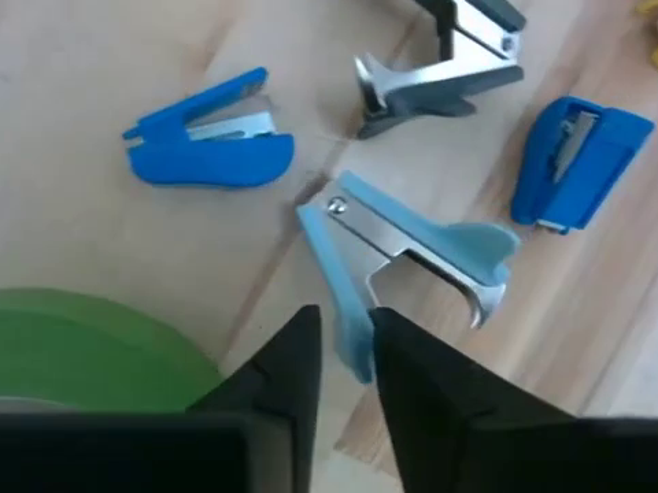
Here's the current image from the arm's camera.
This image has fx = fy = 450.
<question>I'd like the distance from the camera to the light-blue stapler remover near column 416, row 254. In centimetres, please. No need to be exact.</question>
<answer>11 cm.</answer>
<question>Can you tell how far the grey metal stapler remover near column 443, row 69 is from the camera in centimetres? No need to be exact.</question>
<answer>11 cm.</answer>
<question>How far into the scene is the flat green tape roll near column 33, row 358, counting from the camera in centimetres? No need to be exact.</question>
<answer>9 cm.</answer>
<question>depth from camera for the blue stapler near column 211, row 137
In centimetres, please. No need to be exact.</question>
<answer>11 cm.</answer>
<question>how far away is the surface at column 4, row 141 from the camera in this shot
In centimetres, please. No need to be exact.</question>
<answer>11 cm.</answer>
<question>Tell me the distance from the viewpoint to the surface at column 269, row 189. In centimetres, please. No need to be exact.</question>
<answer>12 cm.</answer>
